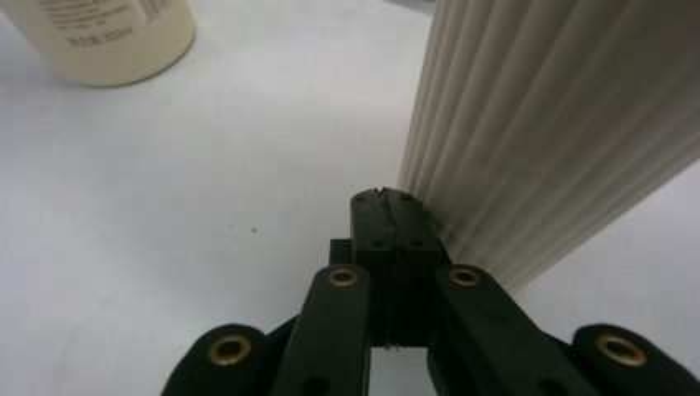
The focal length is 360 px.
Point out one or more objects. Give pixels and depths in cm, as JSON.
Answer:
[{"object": "cream bottle", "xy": [106, 38], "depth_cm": 16.1}]

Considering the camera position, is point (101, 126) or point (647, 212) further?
point (101, 126)

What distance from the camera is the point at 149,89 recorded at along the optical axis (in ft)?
0.60

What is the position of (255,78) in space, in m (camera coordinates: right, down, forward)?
(-0.049, -0.062, 0.187)

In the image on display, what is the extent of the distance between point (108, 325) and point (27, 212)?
67 millimetres

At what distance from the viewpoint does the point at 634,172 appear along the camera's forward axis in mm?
73

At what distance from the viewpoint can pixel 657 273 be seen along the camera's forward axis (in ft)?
0.43

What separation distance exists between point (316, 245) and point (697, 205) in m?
0.16

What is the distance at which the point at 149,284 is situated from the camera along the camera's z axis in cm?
13.0

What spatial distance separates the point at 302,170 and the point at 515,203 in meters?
0.10

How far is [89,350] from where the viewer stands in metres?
0.12

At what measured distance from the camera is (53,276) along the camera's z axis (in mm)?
132

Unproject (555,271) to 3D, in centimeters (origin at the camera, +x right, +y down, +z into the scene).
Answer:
(7.6, 2.7, 13.2)

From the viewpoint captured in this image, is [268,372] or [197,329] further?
[197,329]

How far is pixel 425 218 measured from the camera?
8.8 cm

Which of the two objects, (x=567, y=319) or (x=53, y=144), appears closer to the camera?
(x=567, y=319)

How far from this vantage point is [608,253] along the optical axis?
135mm

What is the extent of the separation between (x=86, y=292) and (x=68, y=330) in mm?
13
